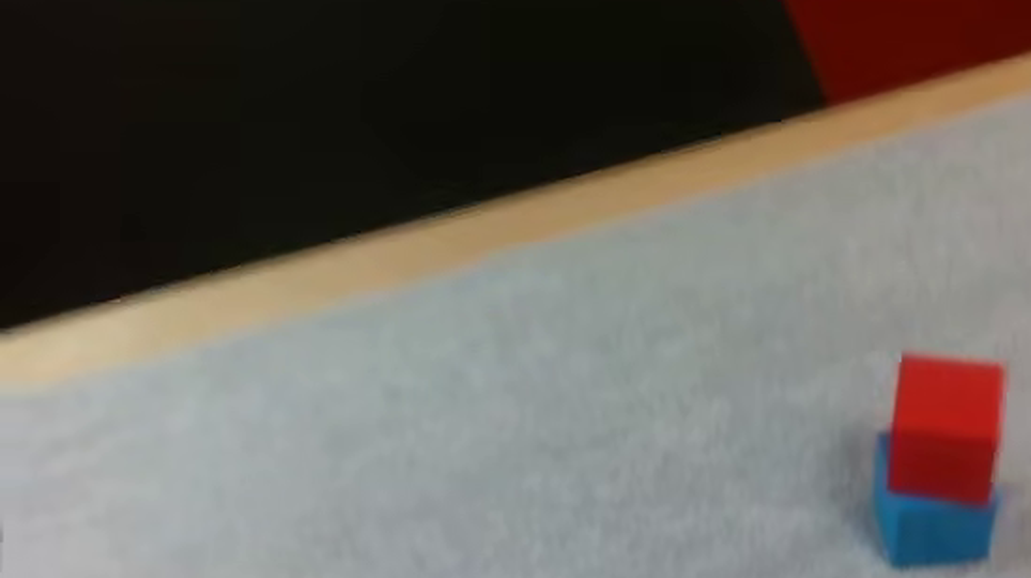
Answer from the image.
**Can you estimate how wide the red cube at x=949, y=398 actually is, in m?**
0.04 m

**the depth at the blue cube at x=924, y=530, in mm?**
453 mm

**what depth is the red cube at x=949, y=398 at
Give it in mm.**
433 mm

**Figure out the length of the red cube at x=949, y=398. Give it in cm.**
5 cm

